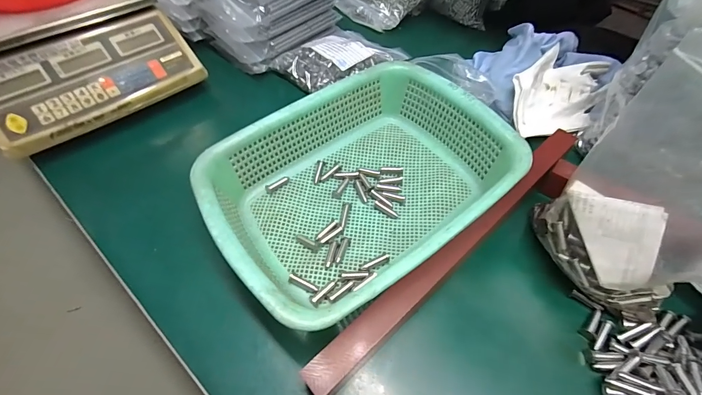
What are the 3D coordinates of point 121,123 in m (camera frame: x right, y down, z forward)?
(-0.314, -0.101, 0.453)

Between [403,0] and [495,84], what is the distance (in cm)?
27.6

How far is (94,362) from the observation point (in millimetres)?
1413

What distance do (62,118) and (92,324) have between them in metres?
1.451

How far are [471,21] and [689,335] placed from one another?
0.546 metres

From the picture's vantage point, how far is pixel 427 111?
1.357ft

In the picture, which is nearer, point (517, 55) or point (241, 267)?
point (241, 267)

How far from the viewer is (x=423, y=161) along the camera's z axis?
1.371 ft

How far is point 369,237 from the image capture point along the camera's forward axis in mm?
365

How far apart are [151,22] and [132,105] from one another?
125mm

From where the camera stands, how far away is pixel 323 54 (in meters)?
0.507

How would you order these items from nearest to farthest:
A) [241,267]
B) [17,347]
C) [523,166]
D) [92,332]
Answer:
[241,267] < [523,166] < [17,347] < [92,332]

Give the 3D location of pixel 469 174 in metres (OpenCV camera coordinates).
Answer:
(0.139, -0.027, 0.392)

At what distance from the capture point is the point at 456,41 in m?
0.601

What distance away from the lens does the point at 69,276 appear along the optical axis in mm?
1419

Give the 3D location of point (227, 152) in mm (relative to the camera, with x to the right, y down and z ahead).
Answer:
(-127, -46, 341)

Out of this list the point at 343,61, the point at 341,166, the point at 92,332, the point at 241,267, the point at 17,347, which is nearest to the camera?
the point at 241,267

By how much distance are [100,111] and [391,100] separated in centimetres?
37.5

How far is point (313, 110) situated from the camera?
0.381 meters

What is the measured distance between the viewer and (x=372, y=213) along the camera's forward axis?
38.2 centimetres

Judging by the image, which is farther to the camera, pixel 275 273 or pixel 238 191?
pixel 238 191

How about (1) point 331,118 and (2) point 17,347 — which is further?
(2) point 17,347

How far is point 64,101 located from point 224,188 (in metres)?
0.257
